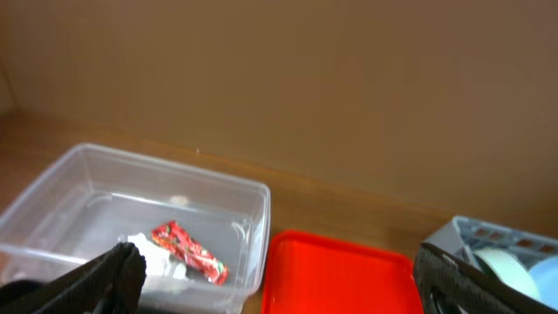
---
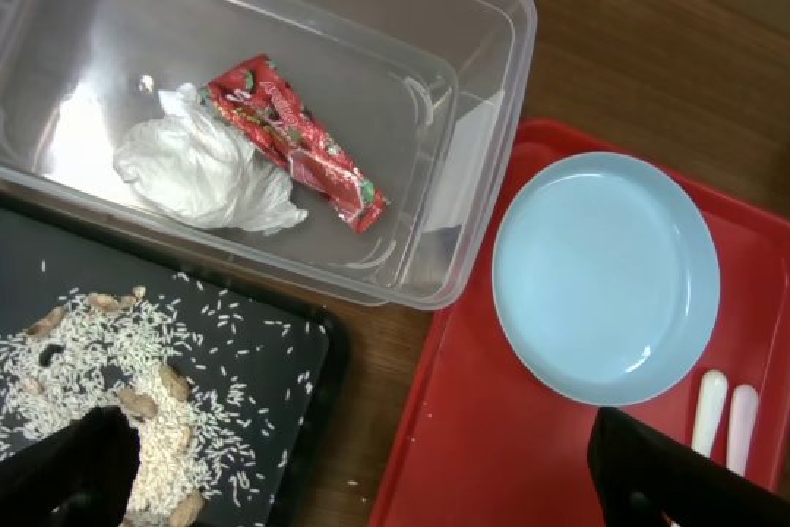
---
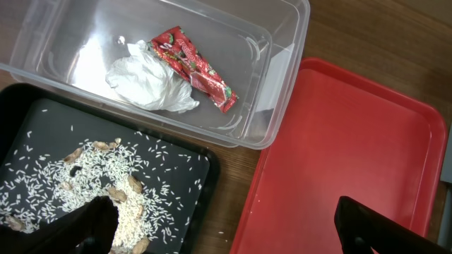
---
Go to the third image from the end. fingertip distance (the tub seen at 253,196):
39.2cm.
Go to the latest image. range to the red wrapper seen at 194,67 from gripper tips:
25.5cm.
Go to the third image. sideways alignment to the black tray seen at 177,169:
Left by 6.7cm.
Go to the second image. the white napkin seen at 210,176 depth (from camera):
27.9cm.
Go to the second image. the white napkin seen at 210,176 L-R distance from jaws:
Left by 9.0cm.
